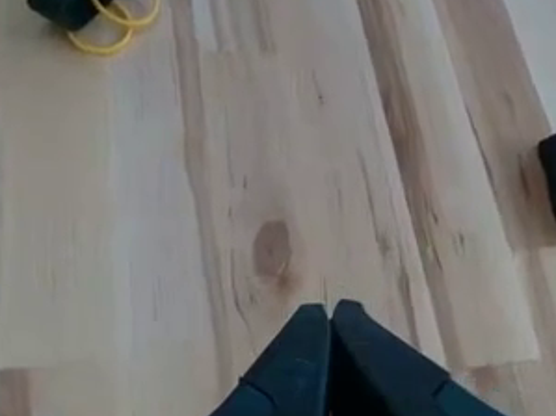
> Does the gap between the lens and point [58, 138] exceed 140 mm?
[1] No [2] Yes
[2]
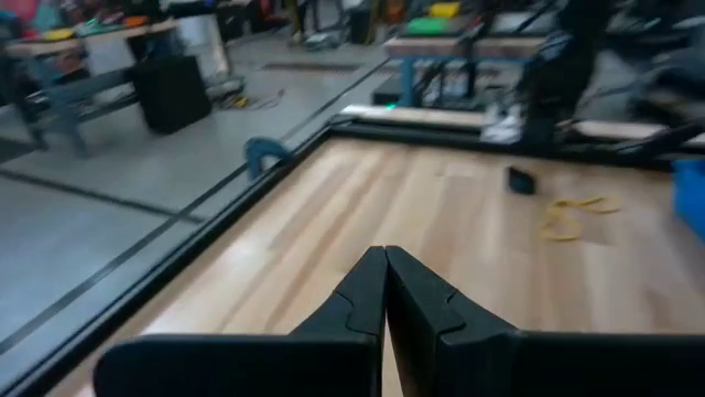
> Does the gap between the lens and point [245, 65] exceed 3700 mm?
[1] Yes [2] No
[1]
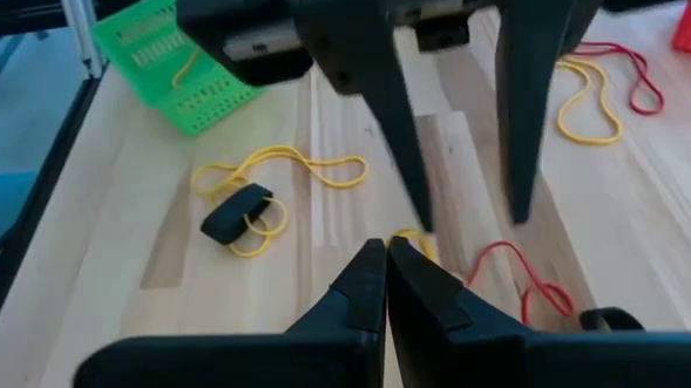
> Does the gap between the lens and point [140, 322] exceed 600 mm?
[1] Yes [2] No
[2]
